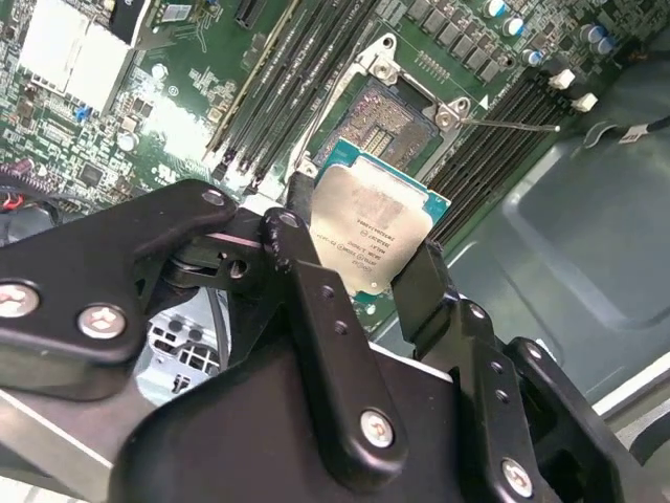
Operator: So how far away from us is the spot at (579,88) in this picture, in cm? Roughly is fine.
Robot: about 23cm
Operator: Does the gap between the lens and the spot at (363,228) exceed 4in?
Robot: yes
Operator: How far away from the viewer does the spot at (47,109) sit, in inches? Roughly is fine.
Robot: about 9in
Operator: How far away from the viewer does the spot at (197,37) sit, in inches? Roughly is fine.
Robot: about 9in
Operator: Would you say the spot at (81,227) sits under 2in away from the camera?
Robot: no
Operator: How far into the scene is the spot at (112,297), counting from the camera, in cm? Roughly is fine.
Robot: about 6cm
